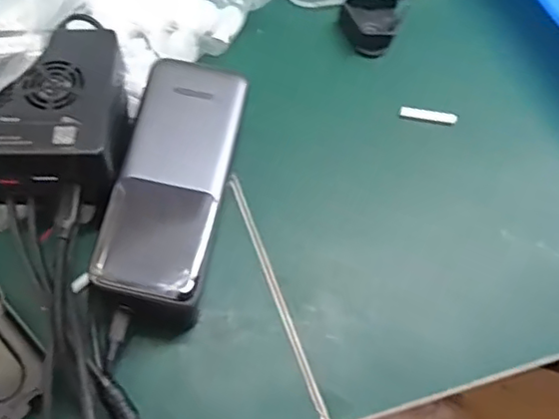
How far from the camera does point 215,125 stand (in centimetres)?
31.7

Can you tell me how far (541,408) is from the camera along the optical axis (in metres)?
1.085

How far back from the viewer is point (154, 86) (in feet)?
1.043

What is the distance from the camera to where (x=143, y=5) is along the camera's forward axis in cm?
37.5

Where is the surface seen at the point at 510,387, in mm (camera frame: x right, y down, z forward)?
(362, 289, 1106)

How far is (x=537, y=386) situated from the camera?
3.580ft

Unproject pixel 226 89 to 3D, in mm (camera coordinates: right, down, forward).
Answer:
(-30, -64, 326)

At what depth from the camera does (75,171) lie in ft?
0.959

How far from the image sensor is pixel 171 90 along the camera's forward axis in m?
0.317

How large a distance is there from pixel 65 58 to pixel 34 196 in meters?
0.071

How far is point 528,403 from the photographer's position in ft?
3.581

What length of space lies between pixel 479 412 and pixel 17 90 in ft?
3.367

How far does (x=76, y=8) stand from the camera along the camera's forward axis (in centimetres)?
34.3

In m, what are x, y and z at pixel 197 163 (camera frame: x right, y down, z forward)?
(-0.043, -0.024, 0.309)
